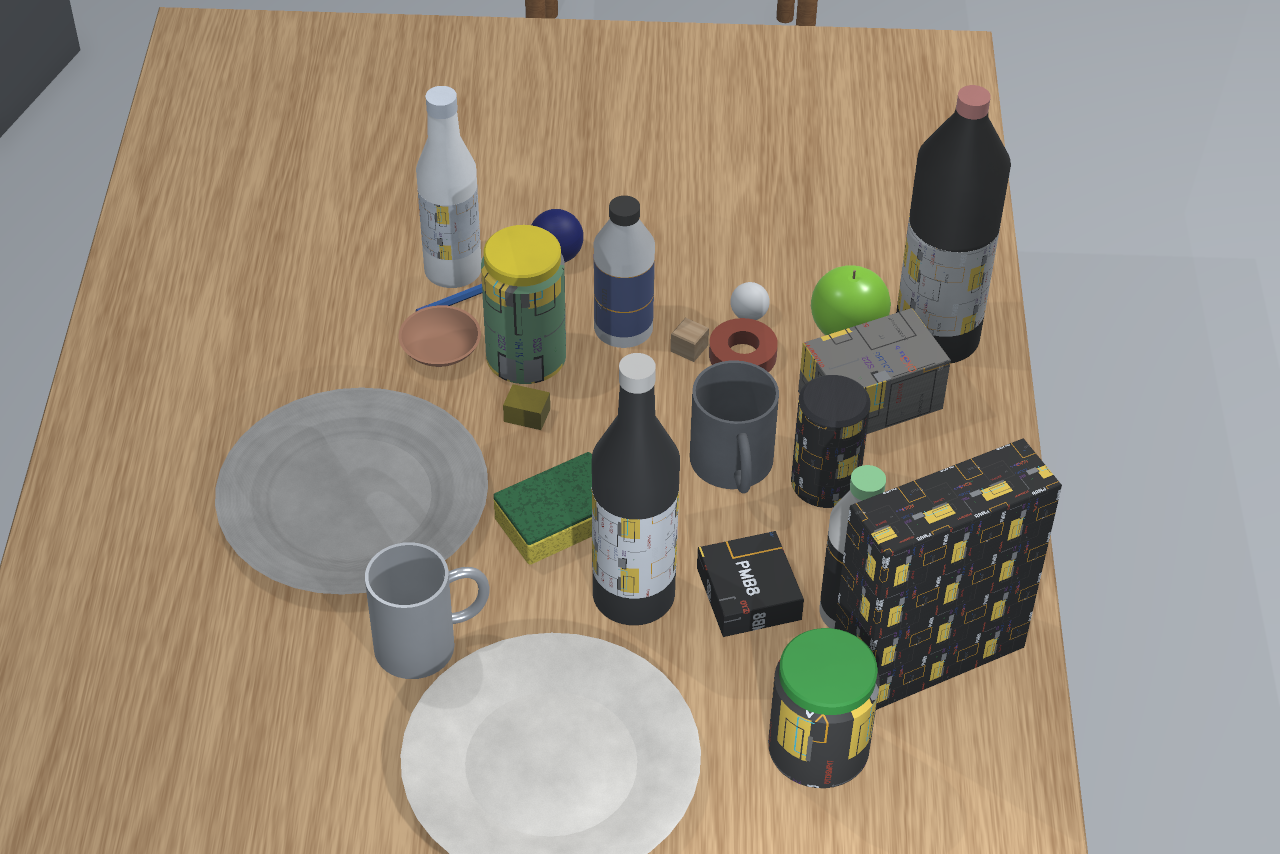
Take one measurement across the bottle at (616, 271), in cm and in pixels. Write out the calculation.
Physical size ≈ 5.8 cm
Opposite edges: (594, 271), (653, 271)
Size in the image = 653 - 594 = 59 px
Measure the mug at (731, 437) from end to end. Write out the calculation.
Physical size ≈ 12.1 cm
Opposite edges: (727, 488), (738, 361)
Size in the image = √((738 - 727)² + (488 - 361)²) = 127 px
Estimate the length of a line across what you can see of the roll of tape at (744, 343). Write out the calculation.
Physical size ≈ 6.7 cm
Opposite edges: (710, 339), (777, 347)
Size in the image = √((777 - 710)² + (347 - 339)²) = 67 px
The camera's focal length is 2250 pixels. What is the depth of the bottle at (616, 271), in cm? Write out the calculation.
Distance from the camera = focal length · physical size / size in the image = 2250 · 5.8 / 59 = 221.2 cm
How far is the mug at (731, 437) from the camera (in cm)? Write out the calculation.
Distance from the camera = focal length · physical size / size in the image = 2250 · 12.1 / 127 = 214.4 cm
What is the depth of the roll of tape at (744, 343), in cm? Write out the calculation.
Distance from the camera = focal length · physical size / size in the image = 2250 · 6.7 / 67 = 225.0 cm
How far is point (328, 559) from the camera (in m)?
2.08
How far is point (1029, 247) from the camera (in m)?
3.27
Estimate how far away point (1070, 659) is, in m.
2.77
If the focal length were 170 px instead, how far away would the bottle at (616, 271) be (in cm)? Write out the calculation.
Distance from the camera = focal length · physical size / size in the image = 170 · 5.8 / 59 = 16.7 cm
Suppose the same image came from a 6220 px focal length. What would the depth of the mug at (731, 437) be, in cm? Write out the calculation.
Distance from the camera = focal length · physical size / size in the image = 6220 · 12.1 / 127 = 592.6 cm
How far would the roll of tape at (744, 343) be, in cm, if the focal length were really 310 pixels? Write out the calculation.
Distance from the camera = focal length · physical size / size in the image = 310 · 6.7 / 67 = 31.0 cm
